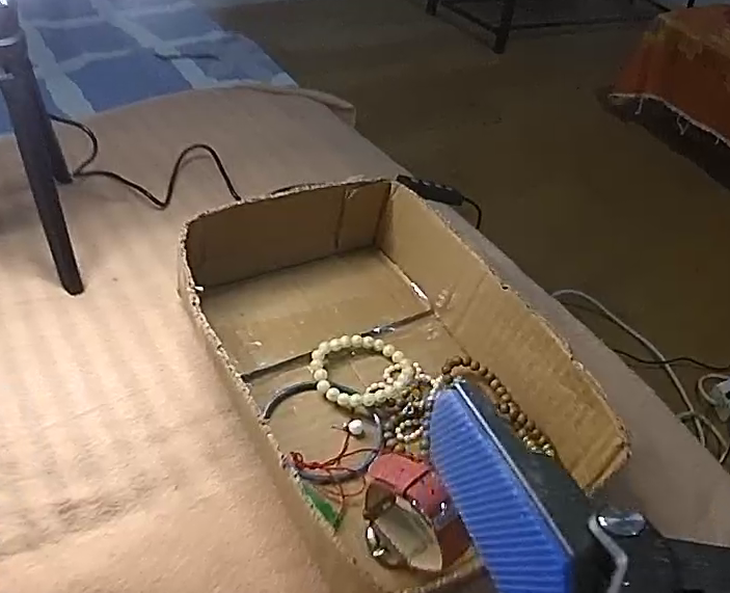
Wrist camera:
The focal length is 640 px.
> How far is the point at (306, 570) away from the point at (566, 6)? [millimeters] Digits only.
2534
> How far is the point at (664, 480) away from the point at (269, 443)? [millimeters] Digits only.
275
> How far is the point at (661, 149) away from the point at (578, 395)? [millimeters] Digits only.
1421
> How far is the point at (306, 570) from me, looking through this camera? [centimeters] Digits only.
31
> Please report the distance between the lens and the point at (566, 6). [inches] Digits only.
91
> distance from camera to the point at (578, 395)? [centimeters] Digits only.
36
